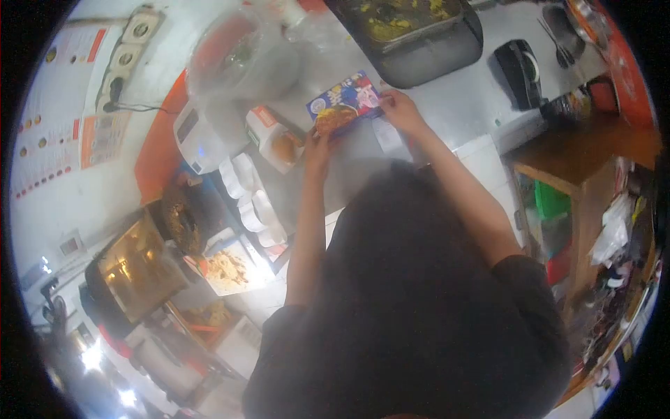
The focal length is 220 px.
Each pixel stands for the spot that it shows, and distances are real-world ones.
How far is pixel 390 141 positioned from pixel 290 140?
0.906ft

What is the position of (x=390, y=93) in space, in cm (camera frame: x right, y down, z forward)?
(11.4, -25.1, 43.6)

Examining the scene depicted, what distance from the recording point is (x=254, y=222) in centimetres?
63.0

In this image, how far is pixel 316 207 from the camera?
0.458 meters

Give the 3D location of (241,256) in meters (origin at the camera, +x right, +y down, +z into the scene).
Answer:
(-0.423, 0.224, 0.827)

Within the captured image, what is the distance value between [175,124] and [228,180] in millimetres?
283

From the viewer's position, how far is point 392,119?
0.399 metres

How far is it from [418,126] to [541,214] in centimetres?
109.4

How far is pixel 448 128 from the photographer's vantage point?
1.658ft

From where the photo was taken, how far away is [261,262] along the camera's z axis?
2.720 feet

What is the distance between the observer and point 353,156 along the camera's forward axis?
24.67 inches

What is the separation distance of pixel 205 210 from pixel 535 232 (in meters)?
1.838

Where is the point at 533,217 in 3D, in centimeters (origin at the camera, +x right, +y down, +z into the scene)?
(119.5, 8.0, 92.6)

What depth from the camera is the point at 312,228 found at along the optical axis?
44.8 cm

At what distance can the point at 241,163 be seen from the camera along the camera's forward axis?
0.659 metres

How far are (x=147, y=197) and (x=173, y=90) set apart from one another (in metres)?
0.655

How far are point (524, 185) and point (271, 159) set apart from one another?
1.396 m

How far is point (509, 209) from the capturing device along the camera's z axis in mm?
1290
